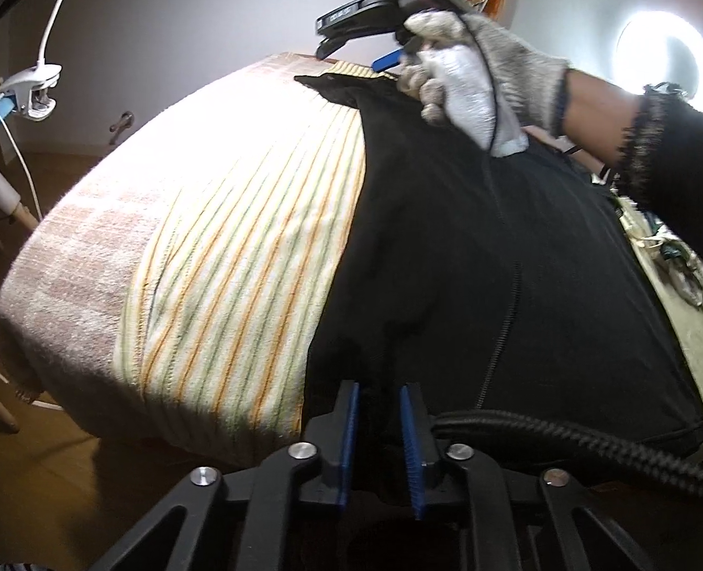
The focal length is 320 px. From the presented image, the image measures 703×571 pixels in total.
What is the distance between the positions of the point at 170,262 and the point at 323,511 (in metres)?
0.14

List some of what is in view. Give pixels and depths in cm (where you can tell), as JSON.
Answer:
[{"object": "ring light", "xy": [664, 63]}, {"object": "yellow striped cloth", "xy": [234, 256], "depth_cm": 15.6}]

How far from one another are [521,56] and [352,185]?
16.0 centimetres

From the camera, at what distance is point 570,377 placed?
0.15 m

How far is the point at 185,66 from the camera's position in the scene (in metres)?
0.57

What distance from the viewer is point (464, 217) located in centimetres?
21.9

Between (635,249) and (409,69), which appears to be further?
(635,249)

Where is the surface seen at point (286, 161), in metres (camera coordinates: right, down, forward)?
(-0.048, -0.090, 0.220)

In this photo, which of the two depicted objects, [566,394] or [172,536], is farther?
[566,394]

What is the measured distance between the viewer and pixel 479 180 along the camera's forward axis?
0.879 feet

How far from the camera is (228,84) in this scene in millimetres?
312

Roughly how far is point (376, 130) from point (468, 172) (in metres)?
0.10

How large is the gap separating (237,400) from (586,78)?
0.27 m

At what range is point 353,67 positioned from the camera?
44.7cm

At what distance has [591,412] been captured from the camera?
14.1 cm

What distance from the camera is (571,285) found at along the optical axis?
20.8 cm

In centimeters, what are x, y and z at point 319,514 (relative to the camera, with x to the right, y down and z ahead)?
(-0.8, 5.3, 6.0)

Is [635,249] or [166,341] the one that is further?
[635,249]
